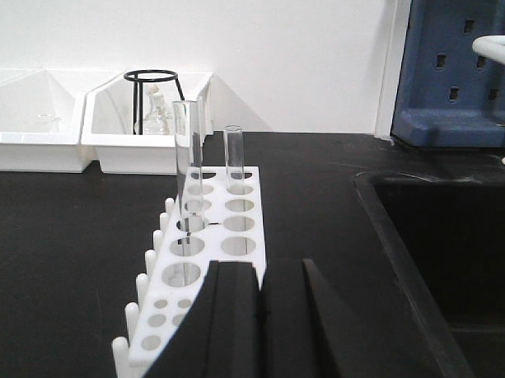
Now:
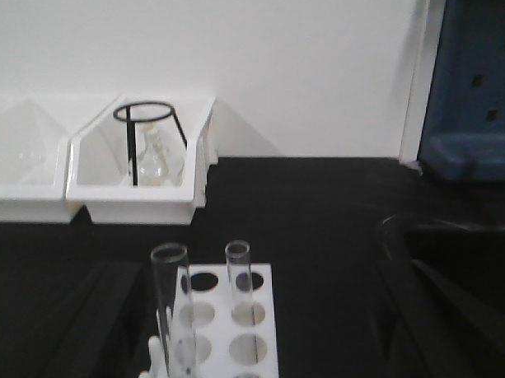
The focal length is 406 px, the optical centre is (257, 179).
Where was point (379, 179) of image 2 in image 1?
[356, 147]
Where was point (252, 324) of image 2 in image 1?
[242, 194]
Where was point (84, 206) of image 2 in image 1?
[94, 160]
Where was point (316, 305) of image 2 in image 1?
[297, 224]
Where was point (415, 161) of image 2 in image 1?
[388, 135]
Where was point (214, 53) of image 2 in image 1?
[212, 34]
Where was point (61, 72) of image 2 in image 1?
[75, 48]
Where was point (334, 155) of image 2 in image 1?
[317, 130]
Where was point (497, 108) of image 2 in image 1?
[459, 87]
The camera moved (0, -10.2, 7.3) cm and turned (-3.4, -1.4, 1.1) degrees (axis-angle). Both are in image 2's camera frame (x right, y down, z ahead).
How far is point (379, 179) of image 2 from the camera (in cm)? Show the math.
Same point in image 1: (356, 147)
Lens distortion: small
With the camera's turn undone = (356, 147) rotated by (3.4, 1.4, -1.1) degrees = (366, 120)
Shift in y = 120 - 179 = -59 px
Pixels from centre = 120 - 179 = -59 px
Depth = (focal length × move down - pixels from centre × move ahead) / shift = (406 × (-10.2) - (-59) × 7.3) / (-59) = (-4141.2 - (-430.7)) / (-59) = -3710.5 / (-59) = 62.9 cm
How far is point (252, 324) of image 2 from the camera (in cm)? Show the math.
Same point in image 1: (242, 194)
Lens distortion: small
With the camera's turn undone = (242, 194) rotated by (3.4, 1.4, -1.1) degrees = (252, 170)
Shift in y = 170 - 324 = -154 px
Pixels from centre = 170 - 179 = -9 px
Depth = (focal length × move down - pixels from centre × move ahead) / shift = (406 × (-10.2) - (-9) × 7.3) / (-154) = (-4141.2 - (-65.7)) / (-154) = -4075.5 / (-154) = 26.5 cm
